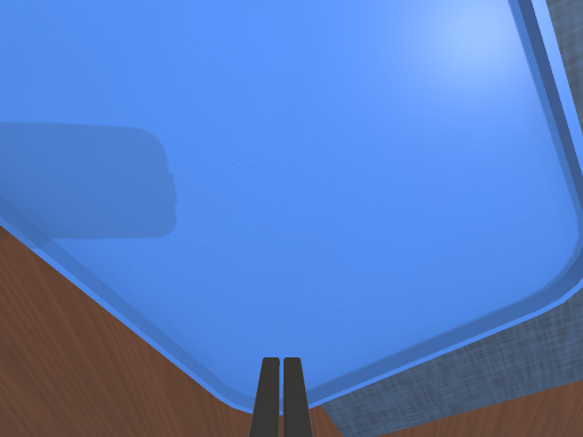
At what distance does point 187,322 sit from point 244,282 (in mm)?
47

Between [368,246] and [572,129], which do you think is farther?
[368,246]

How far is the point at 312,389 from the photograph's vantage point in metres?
0.26

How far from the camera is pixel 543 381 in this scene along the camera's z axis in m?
0.26

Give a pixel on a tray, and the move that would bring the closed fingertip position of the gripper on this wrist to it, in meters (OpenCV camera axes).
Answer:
(295, 175), offset (0.004, -0.060, 0.083)

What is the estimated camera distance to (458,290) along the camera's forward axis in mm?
215

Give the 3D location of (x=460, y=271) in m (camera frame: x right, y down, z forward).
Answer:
(0.093, 0.029, 0.208)

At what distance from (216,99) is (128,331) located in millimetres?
158

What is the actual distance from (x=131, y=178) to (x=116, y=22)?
0.07m

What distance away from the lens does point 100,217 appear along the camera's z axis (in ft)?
0.62

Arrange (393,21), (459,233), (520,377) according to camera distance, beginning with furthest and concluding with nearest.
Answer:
(520,377)
(459,233)
(393,21)

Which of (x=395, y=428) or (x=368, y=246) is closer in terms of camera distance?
(x=368, y=246)

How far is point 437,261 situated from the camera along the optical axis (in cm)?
20.4

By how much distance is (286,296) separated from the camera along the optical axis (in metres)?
0.22

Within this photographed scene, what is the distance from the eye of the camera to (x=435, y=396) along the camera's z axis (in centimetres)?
26.9

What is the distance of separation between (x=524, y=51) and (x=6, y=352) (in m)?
0.33

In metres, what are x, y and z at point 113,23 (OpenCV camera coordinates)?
(-0.068, -0.075, 0.144)

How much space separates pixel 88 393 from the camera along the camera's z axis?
26.5 centimetres
